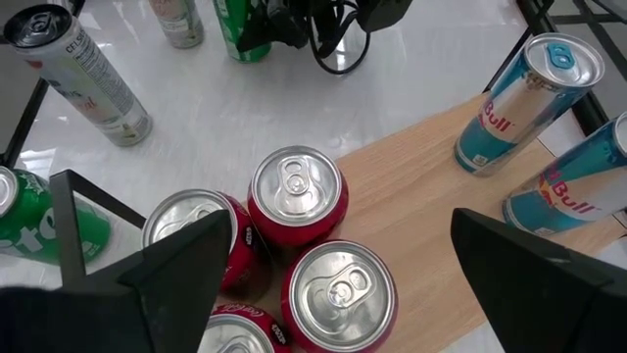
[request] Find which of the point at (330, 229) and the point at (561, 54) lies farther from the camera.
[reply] point at (561, 54)
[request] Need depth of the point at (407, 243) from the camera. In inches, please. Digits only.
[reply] 11.8
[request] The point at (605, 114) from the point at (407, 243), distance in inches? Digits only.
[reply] 13.4
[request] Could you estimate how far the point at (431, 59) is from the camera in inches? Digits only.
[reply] 18.3
